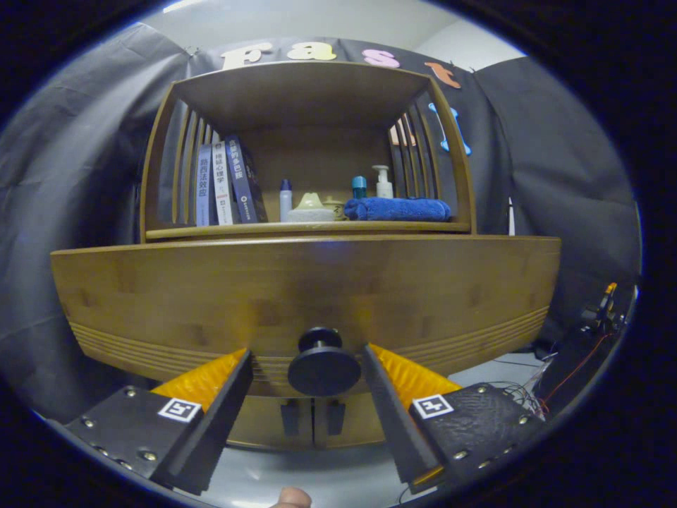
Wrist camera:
Judging by eye, the drawer knob at x=323, y=367 is 11.7 centimetres from the camera.
Relative to the camera, the surface at x=173, y=209 is deeper than the surface at x=464, y=251 by 21.3 centimetres.
The distance separating the wooden cabinet at x=205, y=282 and the drawer knob at x=323, y=367 is roughly 9.6 centimetres.
Of the surface at x=186, y=268 and the surface at x=194, y=167, the one sitting further away is the surface at x=194, y=167.
Given the surface at x=452, y=123 and the surface at x=268, y=247, the farther one from the lens is the surface at x=452, y=123.
The camera is separated from the wooden cabinet at x=205, y=282 by 13.0 centimetres.
